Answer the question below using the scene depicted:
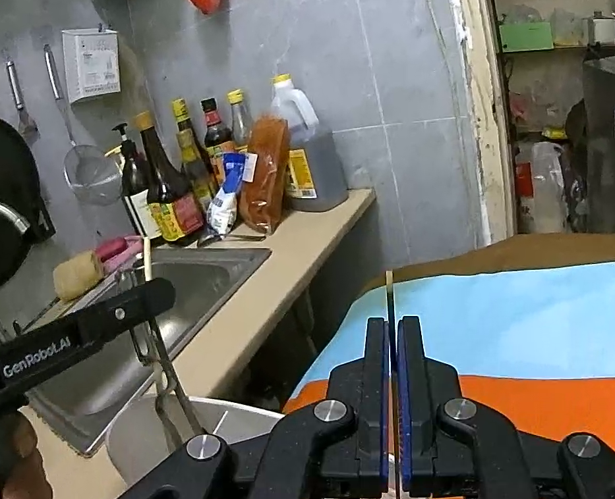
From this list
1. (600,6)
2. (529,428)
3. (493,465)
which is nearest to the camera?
(493,465)

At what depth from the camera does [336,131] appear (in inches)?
29.17

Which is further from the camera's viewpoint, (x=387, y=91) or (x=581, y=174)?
(x=581, y=174)

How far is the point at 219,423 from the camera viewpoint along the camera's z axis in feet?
0.69

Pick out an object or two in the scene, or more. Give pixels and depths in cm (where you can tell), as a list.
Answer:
- striped cloth (612, 309): 29.2 cm
- white utensil holder (222, 430)
- steel sink (175, 316)

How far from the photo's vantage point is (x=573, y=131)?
1305mm

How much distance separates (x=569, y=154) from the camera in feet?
4.44

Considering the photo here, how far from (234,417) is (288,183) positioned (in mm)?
566

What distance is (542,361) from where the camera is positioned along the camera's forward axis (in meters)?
0.28

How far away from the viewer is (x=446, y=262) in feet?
1.53

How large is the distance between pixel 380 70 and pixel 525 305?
0.48 meters

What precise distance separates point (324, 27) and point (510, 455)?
725 mm

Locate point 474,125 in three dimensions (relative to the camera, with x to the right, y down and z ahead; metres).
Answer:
(0.278, -0.211, 0.621)

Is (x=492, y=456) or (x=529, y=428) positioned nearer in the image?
(x=492, y=456)

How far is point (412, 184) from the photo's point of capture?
72.6 centimetres

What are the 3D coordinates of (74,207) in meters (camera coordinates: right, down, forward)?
(-0.502, -0.080, 0.758)

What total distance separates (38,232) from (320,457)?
2.598 ft

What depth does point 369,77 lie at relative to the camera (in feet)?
2.16
